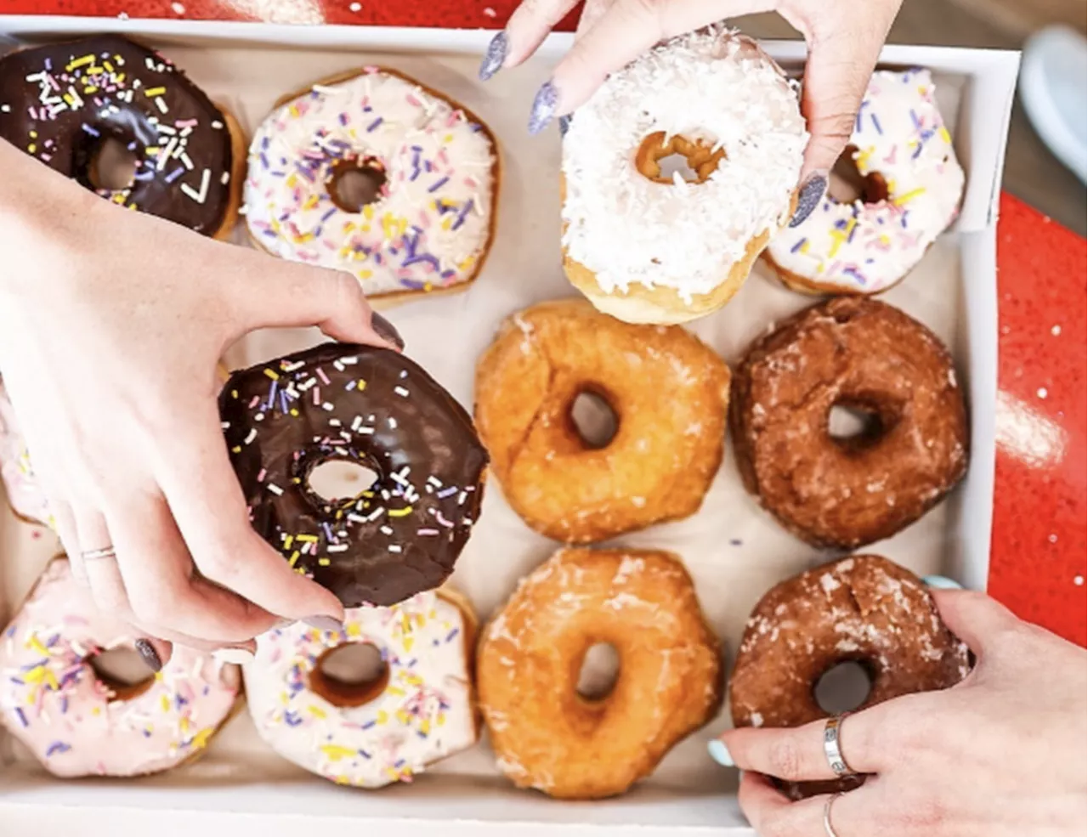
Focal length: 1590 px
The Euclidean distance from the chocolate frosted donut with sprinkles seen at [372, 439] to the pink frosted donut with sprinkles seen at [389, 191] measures 4.8in.
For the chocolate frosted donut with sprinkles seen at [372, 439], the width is 3.3in.
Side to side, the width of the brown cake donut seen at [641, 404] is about 3.6in.
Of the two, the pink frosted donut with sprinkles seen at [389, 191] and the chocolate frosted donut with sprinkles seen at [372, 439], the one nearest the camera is the chocolate frosted donut with sprinkles.
